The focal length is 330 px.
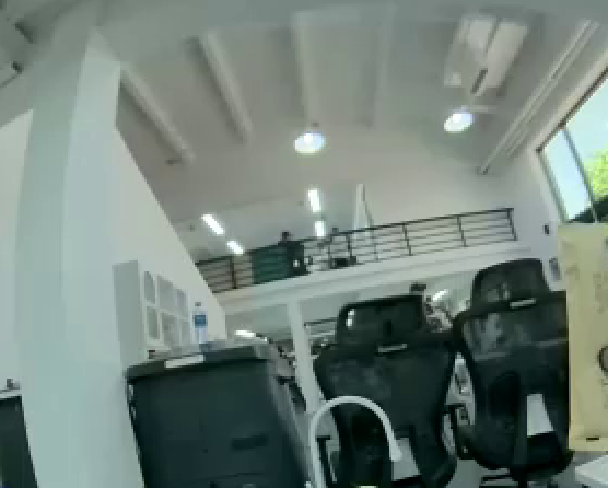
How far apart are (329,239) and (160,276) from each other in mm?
4255

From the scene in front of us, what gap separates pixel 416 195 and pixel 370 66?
2620 mm

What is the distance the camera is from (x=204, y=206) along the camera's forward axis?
685.1cm

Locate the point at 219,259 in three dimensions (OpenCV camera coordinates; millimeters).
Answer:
(-1666, 266, 6555)

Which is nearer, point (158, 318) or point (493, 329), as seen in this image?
point (493, 329)

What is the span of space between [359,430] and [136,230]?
8.621 feet

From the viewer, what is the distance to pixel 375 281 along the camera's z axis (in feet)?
20.294

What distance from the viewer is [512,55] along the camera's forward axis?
4903mm

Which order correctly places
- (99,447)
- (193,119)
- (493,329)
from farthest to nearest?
(193,119) > (493,329) > (99,447)

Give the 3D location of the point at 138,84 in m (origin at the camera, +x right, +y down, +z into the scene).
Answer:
(-2.764, -2.836, 5.437)

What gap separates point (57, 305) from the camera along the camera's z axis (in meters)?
0.792

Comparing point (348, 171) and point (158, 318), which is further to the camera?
point (348, 171)

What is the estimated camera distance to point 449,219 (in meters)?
6.654

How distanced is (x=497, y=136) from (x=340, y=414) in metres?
7.073

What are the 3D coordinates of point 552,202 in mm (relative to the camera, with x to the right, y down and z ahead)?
(4758, -1066, 5689)

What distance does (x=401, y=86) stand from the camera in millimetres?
6199

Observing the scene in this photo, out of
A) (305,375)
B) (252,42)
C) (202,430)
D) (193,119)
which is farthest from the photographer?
(193,119)

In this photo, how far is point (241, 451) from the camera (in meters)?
0.913

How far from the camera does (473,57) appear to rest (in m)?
4.622

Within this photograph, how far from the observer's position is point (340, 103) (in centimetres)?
677.7

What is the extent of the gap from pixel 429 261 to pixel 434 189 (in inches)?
62.28

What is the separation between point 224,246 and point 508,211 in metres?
6.018

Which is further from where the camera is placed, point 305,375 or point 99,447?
point 305,375
